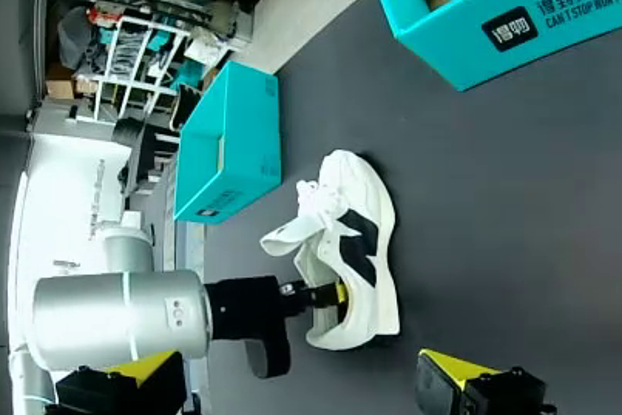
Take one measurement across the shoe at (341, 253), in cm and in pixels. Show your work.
Actual span: about 23.3 cm
Opposite edges: (306, 182), (380, 333)
Span in the image = sqrt((380 - 306)^2 + (333 - 182)^2) = 168 px
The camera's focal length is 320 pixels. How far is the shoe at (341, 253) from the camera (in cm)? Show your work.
Depth = focal length * actual span / span in the image = 320 * 23.3 / 168 = 44.4 cm
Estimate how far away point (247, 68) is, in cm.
69.3
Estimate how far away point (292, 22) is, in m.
2.26
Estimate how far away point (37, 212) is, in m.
3.57
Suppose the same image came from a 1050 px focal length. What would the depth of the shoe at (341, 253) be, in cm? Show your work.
Depth = focal length * actual span / span in the image = 1050 * 23.3 / 168 = 145.6 cm
